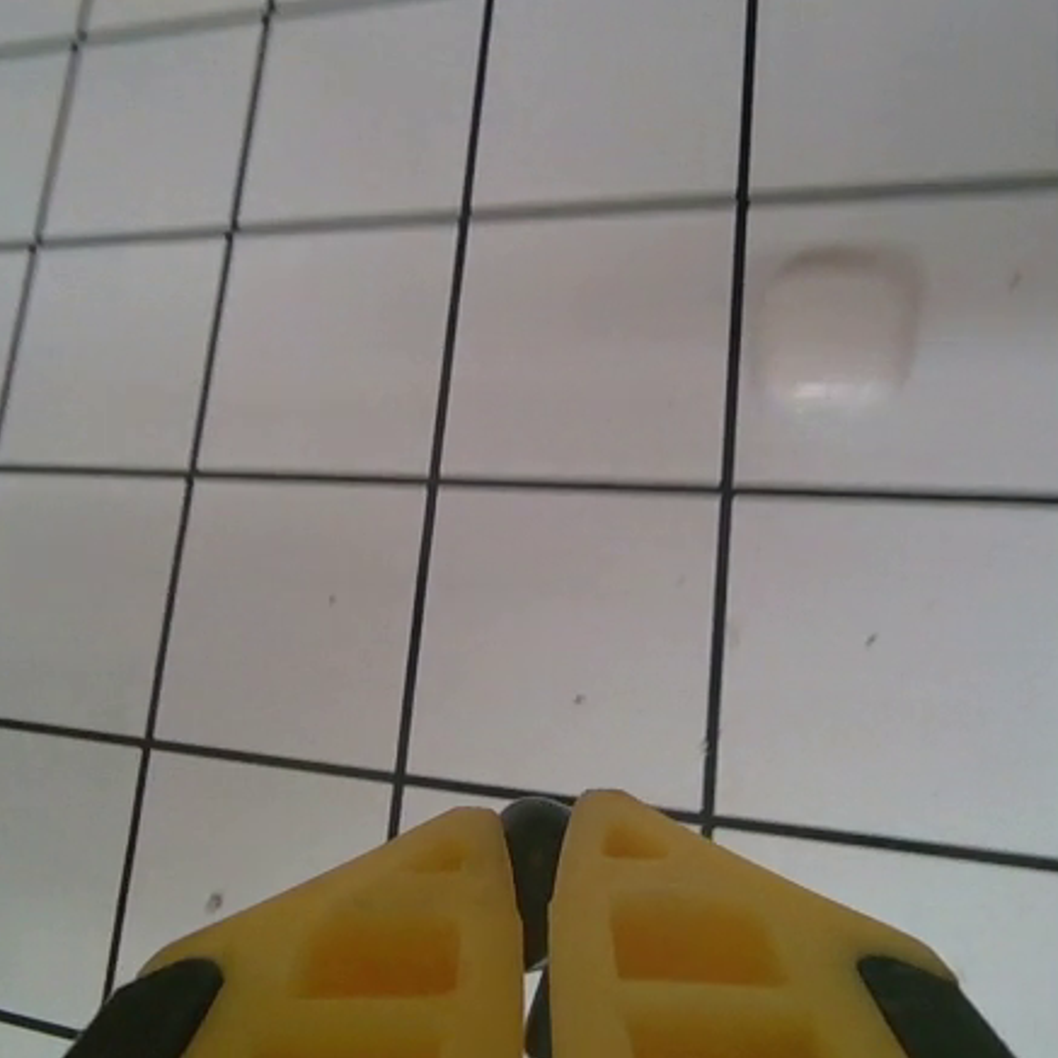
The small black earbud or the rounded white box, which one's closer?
The small black earbud.
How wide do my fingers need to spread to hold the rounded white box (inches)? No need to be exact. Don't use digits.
Two inches.
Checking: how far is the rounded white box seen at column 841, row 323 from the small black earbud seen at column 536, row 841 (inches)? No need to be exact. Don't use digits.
Ten inches.
